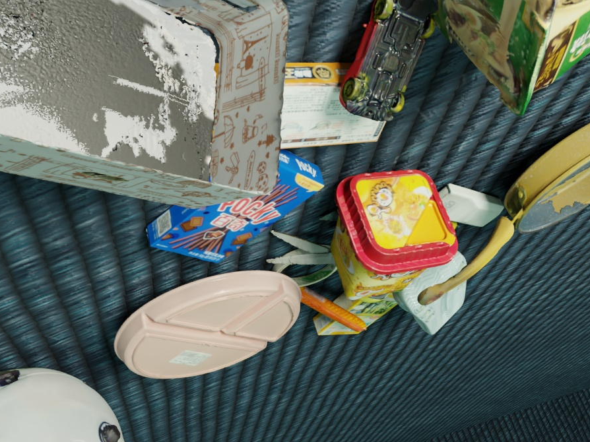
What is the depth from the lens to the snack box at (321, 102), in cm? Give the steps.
Edge pixels: (281, 122), (384, 122)
True size across the view ≈ 8.4 cm
Apparent size = 384 − 281 = 103 px
Focal length ≈ 610 px
Depth = focal length × true size / apparent size = 610 × 8.4 / 103 = 49.7 cm
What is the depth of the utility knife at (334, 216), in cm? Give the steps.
Edge pixels: (322, 216), (458, 224)
True size across the view ≈ 16.8 cm
Apparent size = √((458 − 322)² + (224 − 216)²) = 136 px
Depth = focal length × true size / apparent size = 610 × 16.8 / 136 = 75.4 cm
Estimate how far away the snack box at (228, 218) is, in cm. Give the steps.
Edge pixels: (154, 248), (317, 166)
True size across the view ≈ 17.5 cm
Apparent size = √((317 − 154)² + (248 − 166)²) = 182 px
Depth = focal length × true size / apparent size = 610 × 17.5 / 182 = 58.7 cm
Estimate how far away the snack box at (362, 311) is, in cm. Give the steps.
Edge pixels: (315, 315), (388, 312)
True size across the view ≈ 11.0 cm
Apparent size = √((388 − 315)² + (315 − 312)²) = 73 px
Depth = focal length × true size / apparent size = 610 × 11.0 / 73 = 91.9 cm
